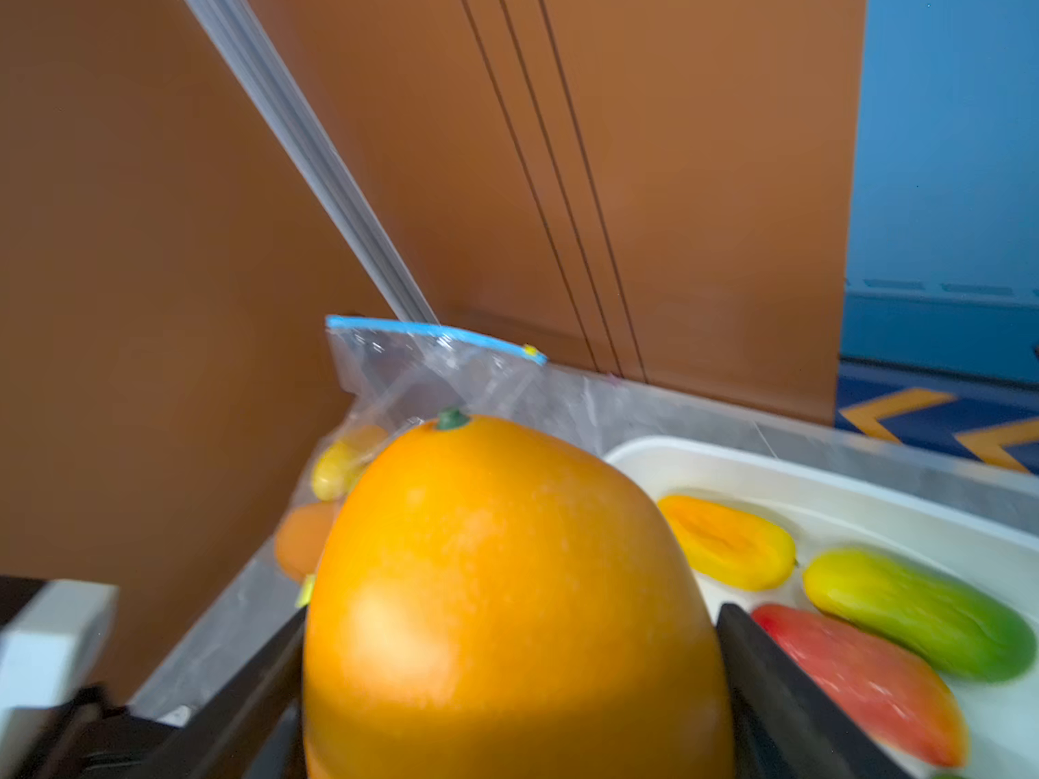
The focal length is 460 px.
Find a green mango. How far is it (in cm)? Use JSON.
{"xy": [913, 605], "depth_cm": 30.7}
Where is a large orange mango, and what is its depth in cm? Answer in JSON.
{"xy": [510, 647], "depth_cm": 6.4}
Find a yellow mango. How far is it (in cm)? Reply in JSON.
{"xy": [739, 548], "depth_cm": 38.2}
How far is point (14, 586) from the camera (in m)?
0.179
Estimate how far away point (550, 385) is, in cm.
66.0
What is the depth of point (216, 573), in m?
0.641
